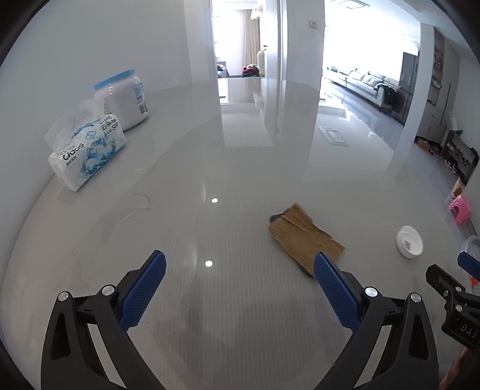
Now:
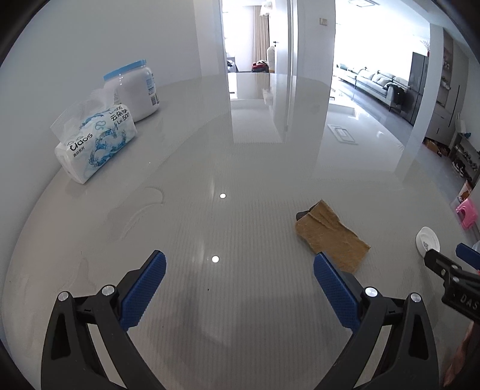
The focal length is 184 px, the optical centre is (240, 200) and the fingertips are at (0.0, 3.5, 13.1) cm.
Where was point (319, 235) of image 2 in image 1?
[293, 237]
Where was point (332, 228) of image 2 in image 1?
[306, 229]
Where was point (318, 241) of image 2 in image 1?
[291, 242]
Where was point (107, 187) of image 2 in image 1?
[98, 194]
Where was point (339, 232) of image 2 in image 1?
[312, 233]
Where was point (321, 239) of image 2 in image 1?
[294, 240]
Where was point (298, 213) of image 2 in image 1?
[272, 216]
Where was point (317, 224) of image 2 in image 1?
[291, 226]
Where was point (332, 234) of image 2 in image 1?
[305, 236]
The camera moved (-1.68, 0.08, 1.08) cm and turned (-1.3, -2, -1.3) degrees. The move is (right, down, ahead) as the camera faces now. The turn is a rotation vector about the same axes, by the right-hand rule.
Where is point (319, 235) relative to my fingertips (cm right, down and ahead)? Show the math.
Match in image 1: (293, 237)
Lens distortion: too large to triangulate
Depth ≈ 14.9 cm
Right of the camera ≈ 7.0 cm
Down from the camera ≈ 3.1 cm
From the fingertips = (right, down, depth) − fingertips = (7.0, 3.1, 14.9) − (0.0, 3.5, 13.1) = (7.0, -0.4, 1.8) cm
Between the fingers? no
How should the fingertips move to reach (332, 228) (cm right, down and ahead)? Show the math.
Match in image 1: (306, 229)
Lens distortion: too large to triangulate
Depth ≈ 15.3 cm
Right of the camera ≈ 8.5 cm
Down from the camera ≈ 2.5 cm
From the fingertips = (right, down, depth) − fingertips = (8.5, 2.5, 15.3) − (0.0, 3.5, 13.1) = (8.5, -1.0, 2.2) cm
Between the fingers? no
